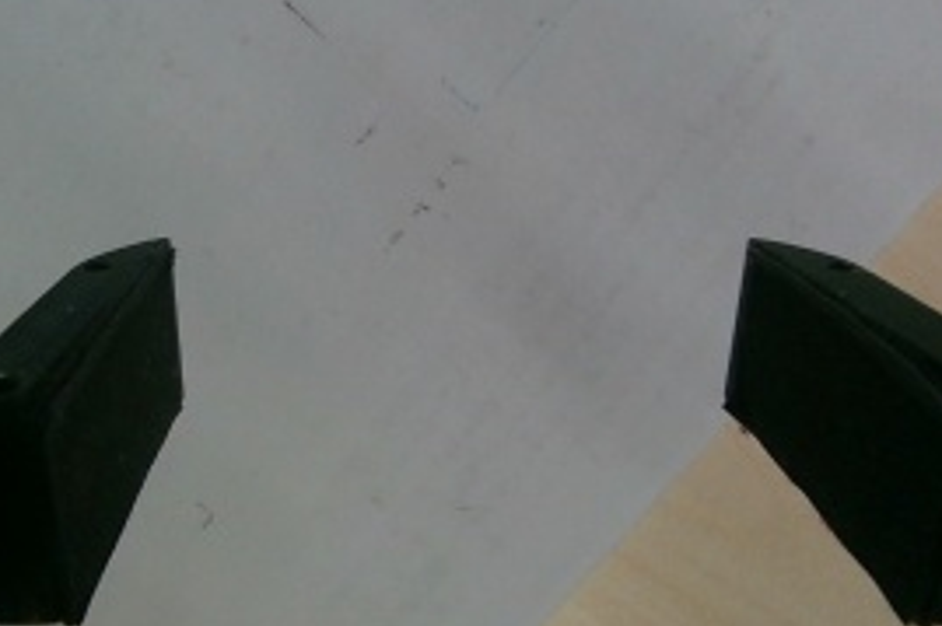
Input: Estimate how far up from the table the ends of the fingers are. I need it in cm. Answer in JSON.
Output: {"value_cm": 12.1}
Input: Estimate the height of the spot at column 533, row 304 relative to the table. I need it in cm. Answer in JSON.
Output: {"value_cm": 0.0}
